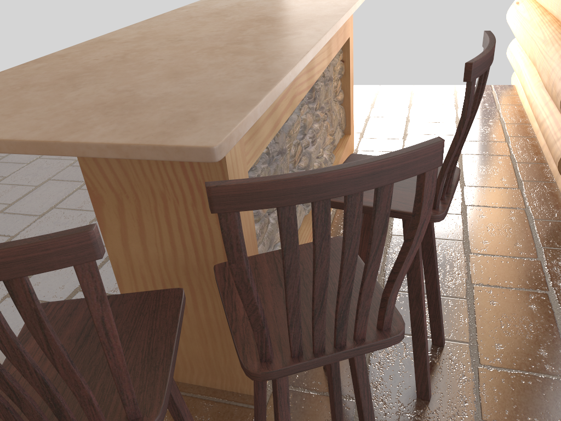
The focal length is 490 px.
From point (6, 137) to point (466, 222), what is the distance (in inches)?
101

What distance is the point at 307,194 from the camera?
2.49ft

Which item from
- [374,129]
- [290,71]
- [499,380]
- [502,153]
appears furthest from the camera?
[374,129]

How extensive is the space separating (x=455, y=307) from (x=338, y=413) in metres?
0.93

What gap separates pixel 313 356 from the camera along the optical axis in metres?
1.04

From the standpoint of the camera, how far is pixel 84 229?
2.15 feet

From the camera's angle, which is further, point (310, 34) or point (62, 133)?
point (310, 34)

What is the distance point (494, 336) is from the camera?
2170mm

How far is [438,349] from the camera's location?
2.13 m

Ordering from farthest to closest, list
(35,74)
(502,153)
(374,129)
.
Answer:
(374,129) > (502,153) > (35,74)

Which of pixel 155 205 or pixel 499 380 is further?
pixel 499 380

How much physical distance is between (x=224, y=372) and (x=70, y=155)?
1.17 m

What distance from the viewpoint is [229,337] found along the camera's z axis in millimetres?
1864

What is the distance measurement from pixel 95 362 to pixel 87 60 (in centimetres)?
135

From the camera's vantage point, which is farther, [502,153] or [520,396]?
[502,153]

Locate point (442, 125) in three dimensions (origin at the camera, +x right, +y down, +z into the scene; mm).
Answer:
(1458, -763, 4377)

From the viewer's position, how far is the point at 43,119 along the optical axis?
131 cm

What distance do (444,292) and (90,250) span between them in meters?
2.12

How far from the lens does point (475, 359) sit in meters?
2.07

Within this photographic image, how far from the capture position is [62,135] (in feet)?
3.89

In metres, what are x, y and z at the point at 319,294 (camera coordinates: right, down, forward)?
(0.07, 0.16, 0.92)

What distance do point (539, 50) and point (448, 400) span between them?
9.13 feet

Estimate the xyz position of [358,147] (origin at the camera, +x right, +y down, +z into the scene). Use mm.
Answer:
(660, -530, 4109)
